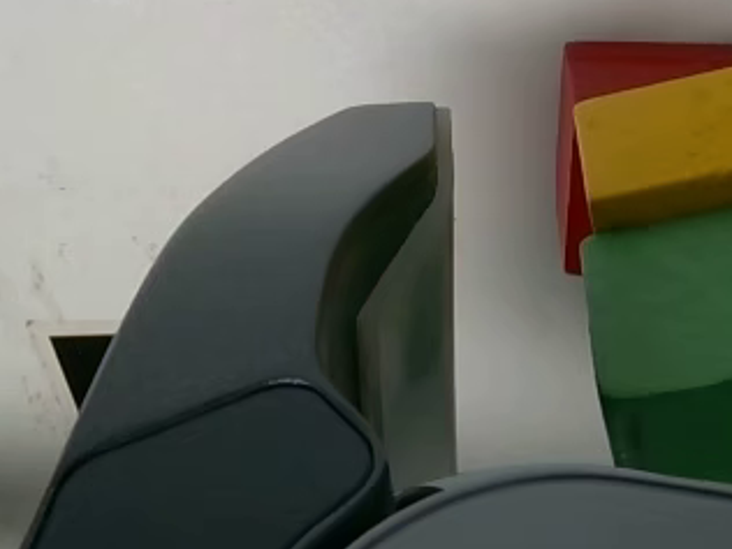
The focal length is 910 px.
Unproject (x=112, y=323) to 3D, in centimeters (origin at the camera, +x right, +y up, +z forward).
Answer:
(-7.4, -1.4, 26.9)

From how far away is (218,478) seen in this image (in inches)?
2.78

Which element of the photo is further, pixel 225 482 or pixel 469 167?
pixel 469 167

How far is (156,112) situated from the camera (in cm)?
22.8

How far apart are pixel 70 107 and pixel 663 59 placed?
0.145 meters

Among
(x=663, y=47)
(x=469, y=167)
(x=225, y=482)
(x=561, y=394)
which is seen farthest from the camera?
(x=561, y=394)

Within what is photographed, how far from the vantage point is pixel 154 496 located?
0.070 m

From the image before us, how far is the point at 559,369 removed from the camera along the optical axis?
25.9 cm

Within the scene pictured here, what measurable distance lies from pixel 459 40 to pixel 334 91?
3.3 cm

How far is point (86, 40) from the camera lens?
220 mm

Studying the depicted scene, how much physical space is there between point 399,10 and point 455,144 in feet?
0.120

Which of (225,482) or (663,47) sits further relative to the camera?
(663,47)

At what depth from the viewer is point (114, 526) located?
0.069m

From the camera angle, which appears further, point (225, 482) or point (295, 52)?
point (295, 52)

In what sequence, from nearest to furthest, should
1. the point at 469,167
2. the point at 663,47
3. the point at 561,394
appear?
the point at 663,47, the point at 469,167, the point at 561,394

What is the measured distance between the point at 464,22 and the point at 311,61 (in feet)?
0.124

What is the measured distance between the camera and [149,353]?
82 mm

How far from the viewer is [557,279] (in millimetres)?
242

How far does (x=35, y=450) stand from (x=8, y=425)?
1.3 cm

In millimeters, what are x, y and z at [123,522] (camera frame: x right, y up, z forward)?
(-18, -18, 69)

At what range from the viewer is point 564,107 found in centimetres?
20.2

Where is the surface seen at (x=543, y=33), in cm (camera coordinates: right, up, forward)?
(4.1, 5.6, 20.4)

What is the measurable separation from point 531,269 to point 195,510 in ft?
0.601
